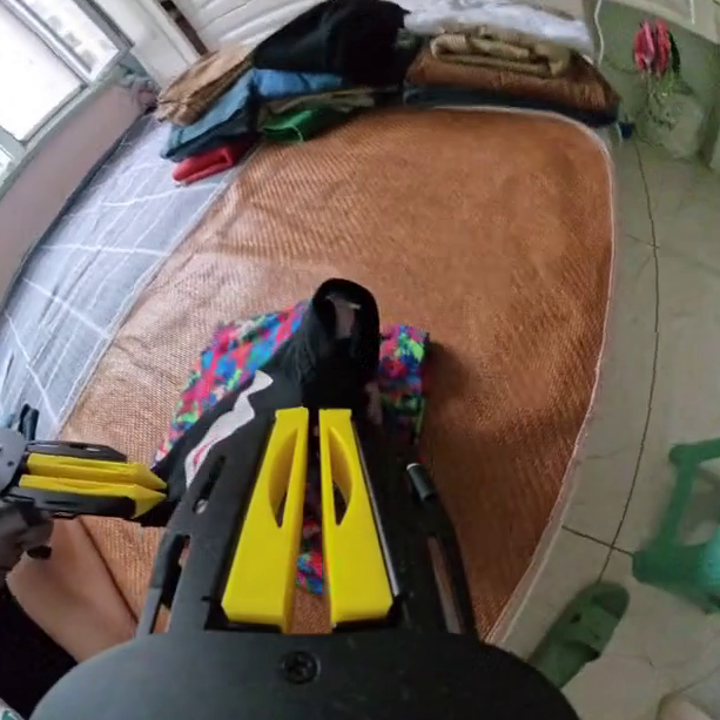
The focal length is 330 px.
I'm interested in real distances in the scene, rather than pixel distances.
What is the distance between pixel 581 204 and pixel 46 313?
5.038 feet

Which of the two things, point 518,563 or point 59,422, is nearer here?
point 518,563

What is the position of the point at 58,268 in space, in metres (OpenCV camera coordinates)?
(-1.281, -0.468, 1.044)

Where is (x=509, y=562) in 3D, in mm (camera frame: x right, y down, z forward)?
(137, 171, 240)

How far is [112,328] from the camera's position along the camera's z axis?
1.989 feet

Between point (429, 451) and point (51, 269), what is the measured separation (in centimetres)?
176.4

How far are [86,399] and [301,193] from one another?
59.8 centimetres

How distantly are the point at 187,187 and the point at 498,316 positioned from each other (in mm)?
937

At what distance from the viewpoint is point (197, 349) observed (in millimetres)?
479

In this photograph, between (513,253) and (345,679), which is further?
(513,253)

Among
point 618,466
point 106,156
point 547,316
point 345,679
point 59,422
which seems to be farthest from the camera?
point 106,156

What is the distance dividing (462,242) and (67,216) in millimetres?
2300

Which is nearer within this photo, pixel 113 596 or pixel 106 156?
pixel 113 596

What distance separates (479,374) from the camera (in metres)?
0.327

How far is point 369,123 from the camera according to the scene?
0.661 meters

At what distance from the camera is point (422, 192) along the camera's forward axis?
501 millimetres

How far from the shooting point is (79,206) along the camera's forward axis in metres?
1.432

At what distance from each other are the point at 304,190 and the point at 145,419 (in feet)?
1.659

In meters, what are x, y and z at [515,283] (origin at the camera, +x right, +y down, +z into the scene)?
(0.183, -0.094, 0.369)

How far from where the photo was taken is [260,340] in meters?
0.406

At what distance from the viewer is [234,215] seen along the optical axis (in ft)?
2.122

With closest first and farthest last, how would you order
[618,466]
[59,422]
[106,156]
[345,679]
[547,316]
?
[345,679] → [547,316] → [59,422] → [618,466] → [106,156]

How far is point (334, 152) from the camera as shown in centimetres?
63.8
